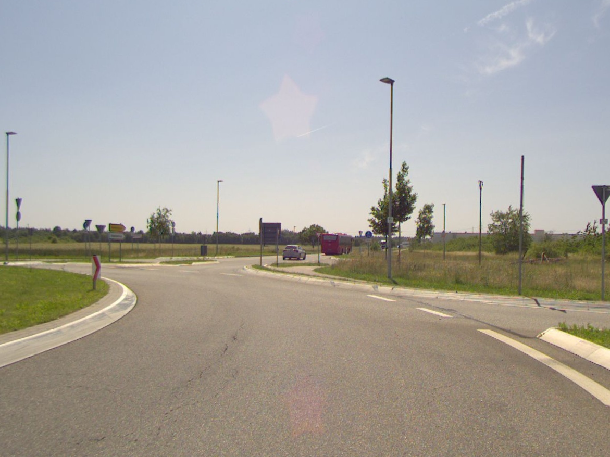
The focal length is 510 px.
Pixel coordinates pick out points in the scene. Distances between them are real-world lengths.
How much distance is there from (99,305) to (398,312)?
5.75 metres

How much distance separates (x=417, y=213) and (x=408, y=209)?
1359 inches

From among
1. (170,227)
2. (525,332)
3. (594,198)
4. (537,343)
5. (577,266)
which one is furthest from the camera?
(170,227)

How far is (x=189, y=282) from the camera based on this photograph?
15637mm

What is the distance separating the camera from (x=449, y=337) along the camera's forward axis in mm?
7828

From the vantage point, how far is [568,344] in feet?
23.6

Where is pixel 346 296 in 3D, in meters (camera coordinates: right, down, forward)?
(1.07, 1.71, 13.24)

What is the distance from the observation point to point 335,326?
8.53 metres

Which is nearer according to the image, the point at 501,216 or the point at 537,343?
the point at 537,343

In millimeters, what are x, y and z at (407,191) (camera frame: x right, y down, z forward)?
(5258, -1815, 26128)

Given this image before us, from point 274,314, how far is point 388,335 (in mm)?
2750

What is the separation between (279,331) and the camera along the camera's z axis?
7.82 meters

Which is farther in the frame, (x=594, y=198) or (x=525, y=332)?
(x=594, y=198)

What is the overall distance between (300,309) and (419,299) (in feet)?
14.6

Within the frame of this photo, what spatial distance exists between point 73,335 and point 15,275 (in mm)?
6863

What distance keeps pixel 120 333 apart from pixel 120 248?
62970mm

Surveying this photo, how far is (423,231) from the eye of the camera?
5830 cm

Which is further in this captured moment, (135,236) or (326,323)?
(135,236)

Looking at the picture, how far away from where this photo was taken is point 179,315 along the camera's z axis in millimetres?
9256

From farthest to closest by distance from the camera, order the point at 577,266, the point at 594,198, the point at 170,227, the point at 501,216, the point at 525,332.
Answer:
1. the point at 501,216
2. the point at 170,227
3. the point at 577,266
4. the point at 594,198
5. the point at 525,332

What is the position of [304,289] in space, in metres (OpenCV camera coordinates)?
(-0.01, 1.70, 14.76)

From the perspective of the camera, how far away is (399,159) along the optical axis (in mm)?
25850

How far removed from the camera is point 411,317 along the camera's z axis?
9.84 meters
